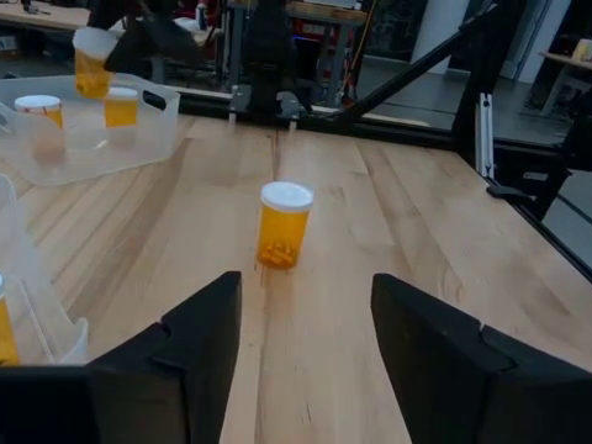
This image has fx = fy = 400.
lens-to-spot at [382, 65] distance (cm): 438.8
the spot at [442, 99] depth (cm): 367.3
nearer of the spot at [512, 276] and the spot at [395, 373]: spot at [395, 373]
